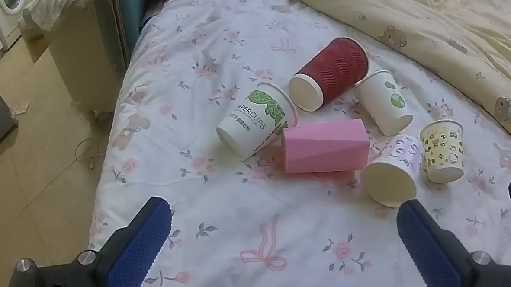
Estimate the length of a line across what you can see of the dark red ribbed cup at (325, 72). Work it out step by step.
True size ≈ 6.9 cm
Opposite edges: (314, 56), (341, 93)
Size in pixels = √((341 − 314)² + (93 − 56)²) = 46 px
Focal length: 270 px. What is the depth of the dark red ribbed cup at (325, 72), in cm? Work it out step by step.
Distance = focal length × true size / size in pixels = 270 × 6.9 / 46 = 40.5 cm
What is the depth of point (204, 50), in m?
0.469
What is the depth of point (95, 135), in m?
0.862
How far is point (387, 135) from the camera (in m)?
0.376
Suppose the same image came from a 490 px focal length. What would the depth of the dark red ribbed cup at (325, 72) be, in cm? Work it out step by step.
Distance = focal length × true size / size in pixels = 490 × 6.9 / 46 = 73.5 cm
